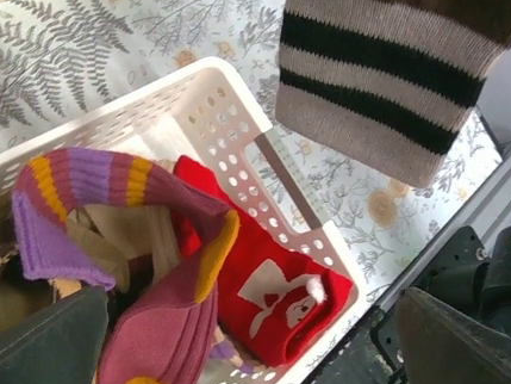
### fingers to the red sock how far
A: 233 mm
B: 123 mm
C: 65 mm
A: 233 mm

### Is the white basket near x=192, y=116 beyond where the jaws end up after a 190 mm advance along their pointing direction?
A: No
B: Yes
B: Yes

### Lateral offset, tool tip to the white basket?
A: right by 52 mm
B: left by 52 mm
B: left by 52 mm

